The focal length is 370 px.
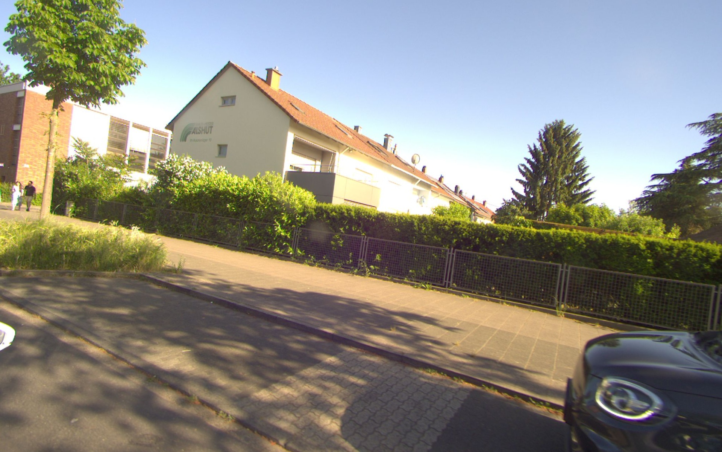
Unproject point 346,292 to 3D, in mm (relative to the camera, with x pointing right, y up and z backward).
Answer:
(-335, -1139, -7741)

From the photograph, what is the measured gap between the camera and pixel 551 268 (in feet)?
27.2

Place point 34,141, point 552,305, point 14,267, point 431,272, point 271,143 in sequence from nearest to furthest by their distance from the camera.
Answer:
point 14,267, point 552,305, point 431,272, point 271,143, point 34,141

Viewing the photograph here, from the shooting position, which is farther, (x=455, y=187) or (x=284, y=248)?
(x=455, y=187)

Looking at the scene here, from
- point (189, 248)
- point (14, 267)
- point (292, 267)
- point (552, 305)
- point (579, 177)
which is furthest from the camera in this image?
point (579, 177)

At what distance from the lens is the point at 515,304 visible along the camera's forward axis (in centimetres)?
840

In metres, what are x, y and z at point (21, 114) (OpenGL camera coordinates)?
(-29.76, 10.23, -32.43)

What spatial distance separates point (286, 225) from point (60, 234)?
580 centimetres

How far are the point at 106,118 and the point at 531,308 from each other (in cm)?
4445

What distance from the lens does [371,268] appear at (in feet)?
35.3

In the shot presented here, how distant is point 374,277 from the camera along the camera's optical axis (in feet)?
33.5

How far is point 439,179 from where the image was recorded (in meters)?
51.1

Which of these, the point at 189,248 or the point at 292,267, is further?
the point at 189,248

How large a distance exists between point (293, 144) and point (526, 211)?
111 ft

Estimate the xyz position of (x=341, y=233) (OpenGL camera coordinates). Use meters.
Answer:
(-0.62, 0.08, -10.98)

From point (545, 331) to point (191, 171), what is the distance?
46.3 ft

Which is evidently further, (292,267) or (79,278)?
(292,267)

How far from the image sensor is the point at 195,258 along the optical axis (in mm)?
9773

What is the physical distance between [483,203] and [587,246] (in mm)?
67368

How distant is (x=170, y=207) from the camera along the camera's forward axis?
1584cm

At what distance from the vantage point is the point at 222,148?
69.9 feet

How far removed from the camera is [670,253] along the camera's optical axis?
728cm

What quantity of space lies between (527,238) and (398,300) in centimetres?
344
